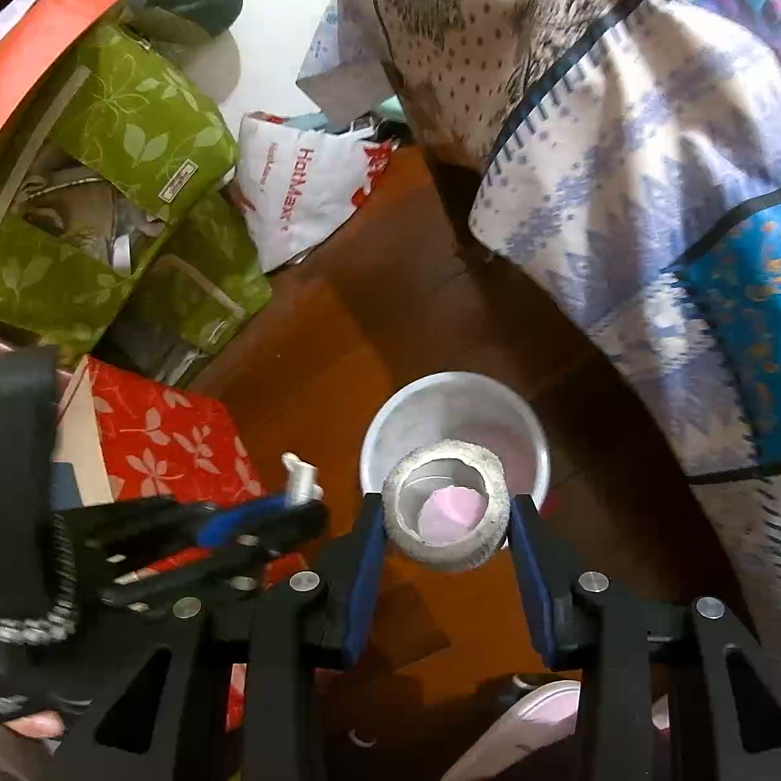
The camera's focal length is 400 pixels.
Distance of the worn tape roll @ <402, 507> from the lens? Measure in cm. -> Approximately 11.2 centimetres.
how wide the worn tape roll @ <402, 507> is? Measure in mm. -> Around 36 millimetres across.
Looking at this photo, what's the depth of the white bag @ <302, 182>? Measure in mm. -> Around 600 millimetres.
